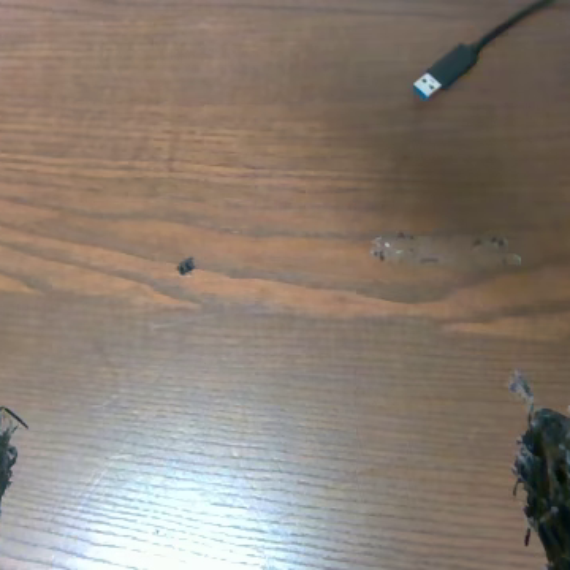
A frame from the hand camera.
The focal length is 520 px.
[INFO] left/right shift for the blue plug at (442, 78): Right: 11.0cm.
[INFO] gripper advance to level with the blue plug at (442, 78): 24.9cm.
